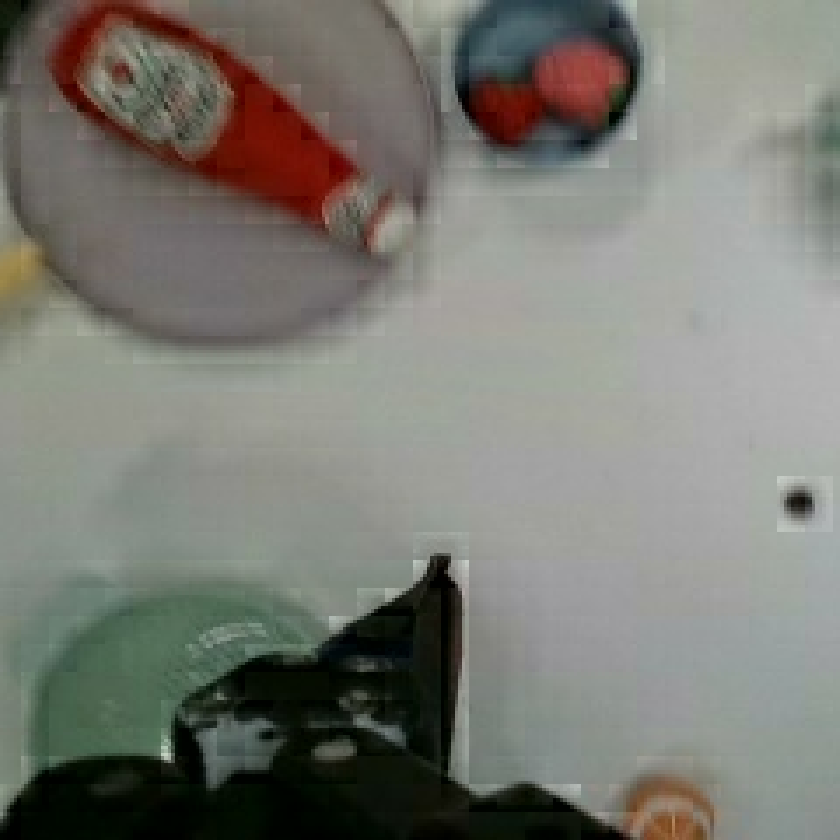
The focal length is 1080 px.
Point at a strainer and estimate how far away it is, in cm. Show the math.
Pixel: (124, 673)
Edge pixels: (33, 752), (262, 591)
Size in the image = √((262 - 33)² + (752 - 591)²) = 280 px
Real size ≈ 16.7 cm
Distance = focal length · real size / size in the image = 1080 · 16.7 / 280 = 64.4 cm
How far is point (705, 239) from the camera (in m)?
0.657
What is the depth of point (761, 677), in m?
0.650
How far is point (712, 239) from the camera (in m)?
0.657
